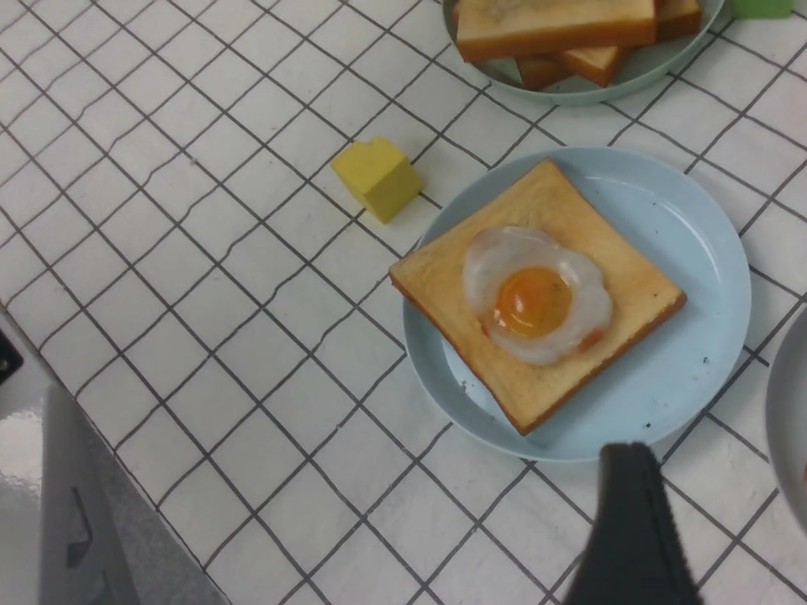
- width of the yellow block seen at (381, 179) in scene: 2.0 inches
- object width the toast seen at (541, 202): 4.4 inches
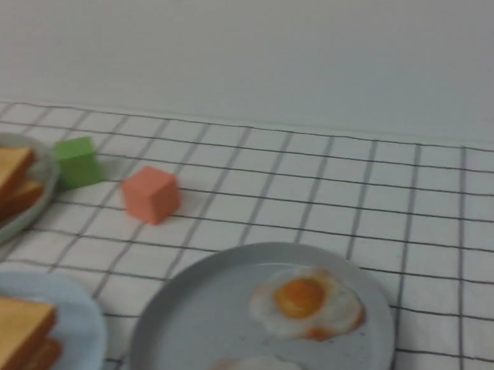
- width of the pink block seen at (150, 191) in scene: 2.3 inches
